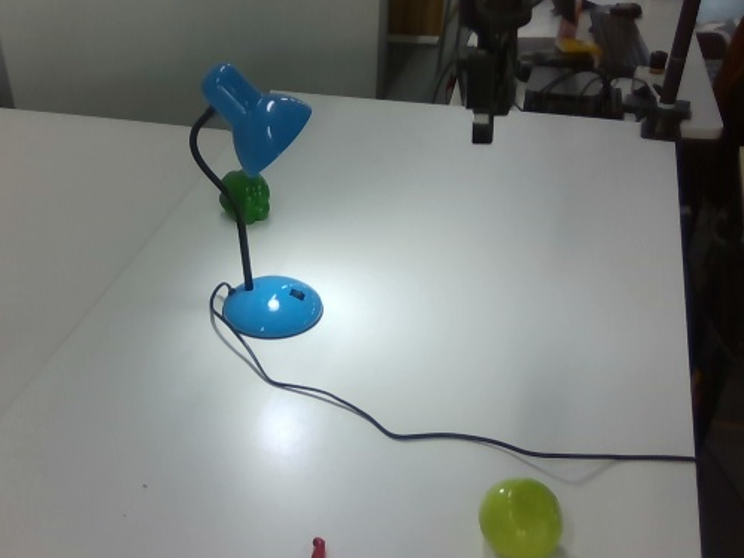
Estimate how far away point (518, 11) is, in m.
0.92
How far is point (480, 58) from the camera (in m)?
0.92
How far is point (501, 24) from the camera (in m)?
0.93
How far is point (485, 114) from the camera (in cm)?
95.9
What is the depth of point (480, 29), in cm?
93.5
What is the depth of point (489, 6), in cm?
91.9
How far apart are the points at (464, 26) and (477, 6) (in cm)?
2.8
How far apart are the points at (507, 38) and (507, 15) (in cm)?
5.9
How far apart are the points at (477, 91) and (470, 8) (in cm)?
8.5
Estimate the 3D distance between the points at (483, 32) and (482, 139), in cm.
11.0
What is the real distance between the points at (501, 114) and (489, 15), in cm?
15.4
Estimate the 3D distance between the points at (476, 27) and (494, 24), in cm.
1.9
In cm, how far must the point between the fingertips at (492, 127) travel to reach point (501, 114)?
4.3
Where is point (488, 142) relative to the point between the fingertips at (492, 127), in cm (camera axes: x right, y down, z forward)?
-1.5, 2.5, -4.1
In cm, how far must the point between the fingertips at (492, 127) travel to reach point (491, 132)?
5.2
